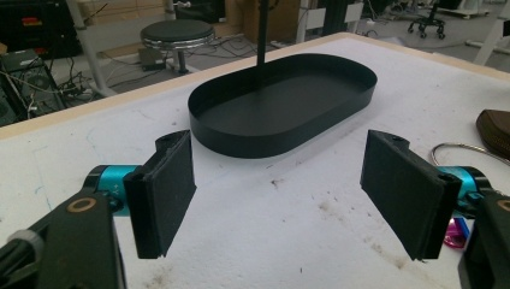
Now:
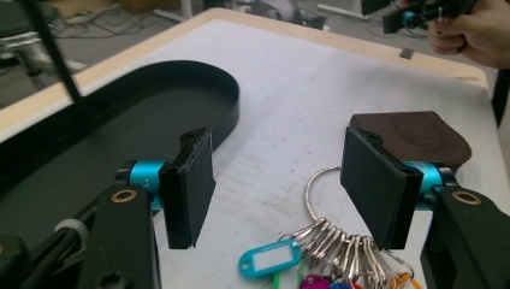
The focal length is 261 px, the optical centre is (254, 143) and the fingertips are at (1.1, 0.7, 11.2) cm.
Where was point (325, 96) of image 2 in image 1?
[451, 100]
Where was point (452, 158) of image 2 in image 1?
out of view
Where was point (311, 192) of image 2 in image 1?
[435, 155]
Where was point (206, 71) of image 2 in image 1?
[347, 65]
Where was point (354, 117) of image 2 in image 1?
[484, 112]
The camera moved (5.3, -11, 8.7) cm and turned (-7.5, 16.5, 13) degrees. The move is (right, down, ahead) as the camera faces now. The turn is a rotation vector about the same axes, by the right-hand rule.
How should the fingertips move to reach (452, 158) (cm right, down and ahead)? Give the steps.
Match in image 1: out of view, so can't triangulate
Estimated depth: about 24.5 cm
Right of the camera: about 18.9 cm
Down from the camera: about 1.4 cm
Offset = (right, down, depth) - fingertips = (18.9, 1.4, 24.5) - (1.1, 0.7, 11.2) = (17.8, 0.7, 13.3) cm
Would the fingertips close on that exact spot? no
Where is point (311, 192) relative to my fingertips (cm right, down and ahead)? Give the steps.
Match in image 1: (435, 155)
Lens distortion: small
Without the rotation = (435, 155) rotated by (7.5, -16.5, -13) degrees = (337, 93)
Parallax in y = 93 - 192 = -99 px
Pixels from centre = 93 - 143 = -50 px
Depth = (focal length * move down - pixels from centre * move ahead) / parallax = (261 * (-11) - (-50) * 8.7) / (-99) = (-2871 - (-435)) / (-99) = -2436 / (-99) = 24.6 cm
Right of the camera = (x - centre x) * depth / focal length = (311 - 254) * 24.6 / 261 = 5.4 cm
Down from the camera = (y - centre y) * depth / focal length = (192 - 143) * 24.6 / 261 = 4.6 cm
Offset = (right, down, depth) - fingertips = (5.4, 4.6, 24.6) - (1.1, 0.7, 11.2) = (4.3, 3.9, 13.4) cm
Would the fingertips close on that exact spot? no
